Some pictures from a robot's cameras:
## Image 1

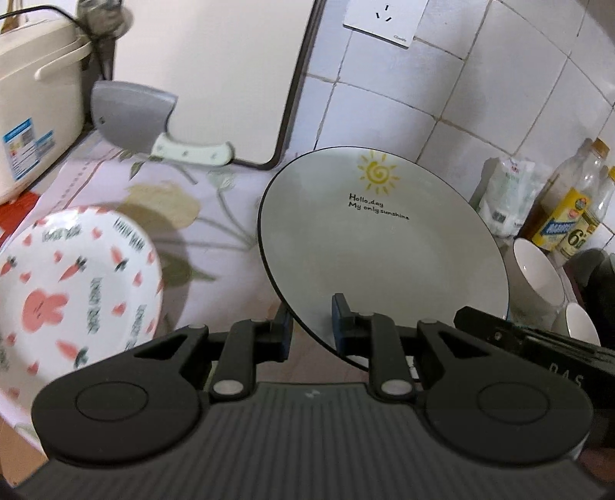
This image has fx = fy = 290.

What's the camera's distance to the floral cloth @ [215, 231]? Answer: Around 28.7 cm
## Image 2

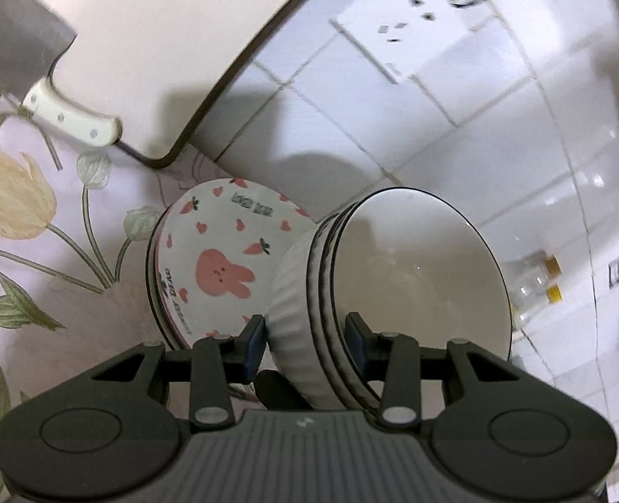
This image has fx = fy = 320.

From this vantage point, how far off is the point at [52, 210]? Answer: Around 19.3 cm
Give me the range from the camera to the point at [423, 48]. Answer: Around 23.2 cm
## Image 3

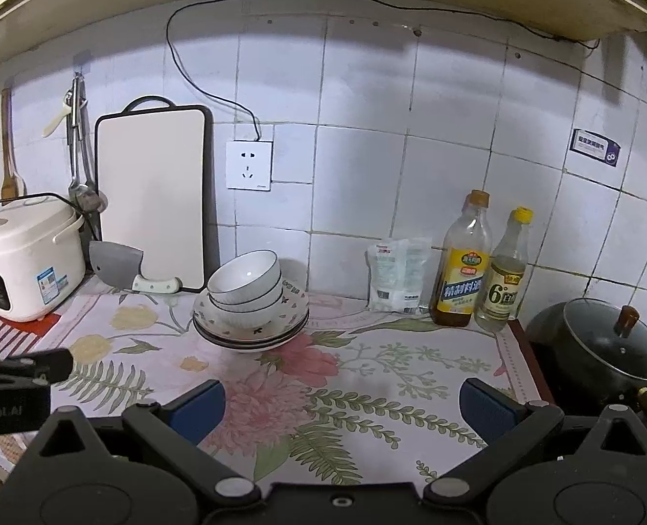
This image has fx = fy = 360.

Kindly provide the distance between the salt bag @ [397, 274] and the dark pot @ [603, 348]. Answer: Around 40.0 cm
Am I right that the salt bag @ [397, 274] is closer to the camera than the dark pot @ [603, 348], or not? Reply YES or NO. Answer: NO
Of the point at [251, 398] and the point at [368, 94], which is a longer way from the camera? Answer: The point at [368, 94]
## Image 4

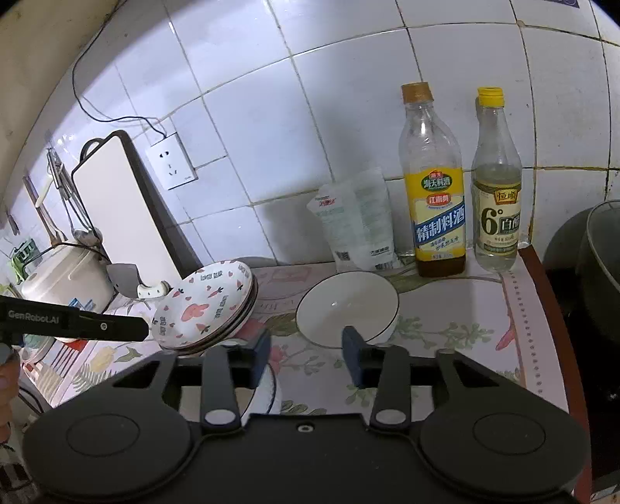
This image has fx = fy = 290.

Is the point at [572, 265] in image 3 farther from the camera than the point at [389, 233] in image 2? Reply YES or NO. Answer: YES
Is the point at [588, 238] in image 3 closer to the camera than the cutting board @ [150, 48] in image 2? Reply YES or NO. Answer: NO
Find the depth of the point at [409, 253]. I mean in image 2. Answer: Around 17.7 cm
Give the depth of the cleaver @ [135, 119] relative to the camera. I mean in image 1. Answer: Around 32.1 cm
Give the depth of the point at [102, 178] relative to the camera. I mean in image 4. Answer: Around 50.1 cm
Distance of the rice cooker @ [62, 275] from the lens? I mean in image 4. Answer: Around 54.3 cm
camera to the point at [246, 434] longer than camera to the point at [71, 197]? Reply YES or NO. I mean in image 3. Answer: NO
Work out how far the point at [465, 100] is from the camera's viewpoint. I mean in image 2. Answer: Around 26.9 cm
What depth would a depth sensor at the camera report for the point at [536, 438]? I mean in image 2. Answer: Around 4.5 cm
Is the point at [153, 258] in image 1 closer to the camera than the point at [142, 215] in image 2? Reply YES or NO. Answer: YES
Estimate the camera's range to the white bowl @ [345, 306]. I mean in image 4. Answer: Around 36.7 cm
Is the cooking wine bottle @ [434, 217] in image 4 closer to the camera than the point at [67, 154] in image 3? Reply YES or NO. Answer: YES
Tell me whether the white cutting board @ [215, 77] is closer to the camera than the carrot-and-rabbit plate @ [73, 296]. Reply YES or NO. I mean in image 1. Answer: NO
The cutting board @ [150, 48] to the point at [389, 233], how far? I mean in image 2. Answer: Around 23.8 cm
